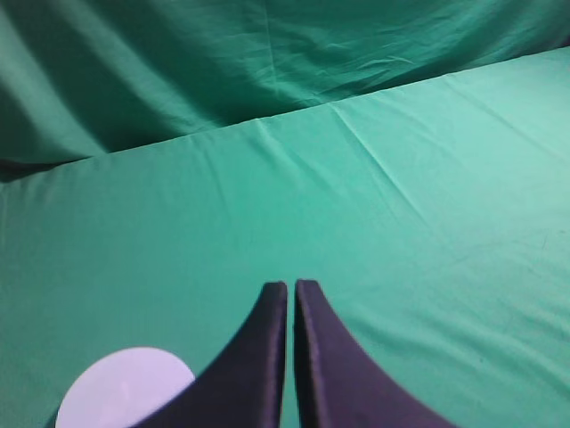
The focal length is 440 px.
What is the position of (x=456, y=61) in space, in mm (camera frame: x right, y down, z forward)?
(317, -256, 819)

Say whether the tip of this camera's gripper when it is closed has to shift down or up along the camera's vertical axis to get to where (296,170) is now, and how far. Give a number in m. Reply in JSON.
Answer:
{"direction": "up", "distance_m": 0.072}

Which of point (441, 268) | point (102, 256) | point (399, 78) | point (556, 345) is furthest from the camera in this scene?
point (399, 78)

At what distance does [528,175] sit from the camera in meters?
0.589

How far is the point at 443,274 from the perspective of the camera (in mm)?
479

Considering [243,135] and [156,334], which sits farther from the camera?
[243,135]

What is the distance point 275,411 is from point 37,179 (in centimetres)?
68.0

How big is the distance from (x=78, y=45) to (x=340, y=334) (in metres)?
0.619

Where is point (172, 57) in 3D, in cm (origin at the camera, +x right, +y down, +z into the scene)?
(-16.5, -20.7, 64.5)

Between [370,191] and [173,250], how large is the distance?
26.4cm

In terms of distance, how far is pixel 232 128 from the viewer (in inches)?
27.88

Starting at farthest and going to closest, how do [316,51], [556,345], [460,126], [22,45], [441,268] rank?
1. [316,51]
2. [460,126]
3. [22,45]
4. [441,268]
5. [556,345]

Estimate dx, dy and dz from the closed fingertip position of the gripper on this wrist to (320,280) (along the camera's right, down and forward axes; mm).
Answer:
(36, 58, 362)

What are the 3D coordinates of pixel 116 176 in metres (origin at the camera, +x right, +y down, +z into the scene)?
(-0.244, -0.033, 0.636)

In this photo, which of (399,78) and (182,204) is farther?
(399,78)

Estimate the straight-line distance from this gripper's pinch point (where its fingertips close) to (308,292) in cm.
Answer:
1.6

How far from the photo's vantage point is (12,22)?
0.543m

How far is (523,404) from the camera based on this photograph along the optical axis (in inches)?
14.84

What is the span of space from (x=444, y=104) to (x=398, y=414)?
731mm

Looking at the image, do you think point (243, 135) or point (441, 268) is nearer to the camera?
point (441, 268)

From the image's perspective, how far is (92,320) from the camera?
0.461m

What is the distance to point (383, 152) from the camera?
0.642 meters

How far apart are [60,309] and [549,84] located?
0.809 m

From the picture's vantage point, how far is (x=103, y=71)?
621mm

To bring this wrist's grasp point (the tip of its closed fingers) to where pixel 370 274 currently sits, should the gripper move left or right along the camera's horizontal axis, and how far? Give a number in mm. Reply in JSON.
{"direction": "right", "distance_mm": 92}

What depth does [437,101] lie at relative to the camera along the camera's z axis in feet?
2.407

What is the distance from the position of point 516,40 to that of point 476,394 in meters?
0.697
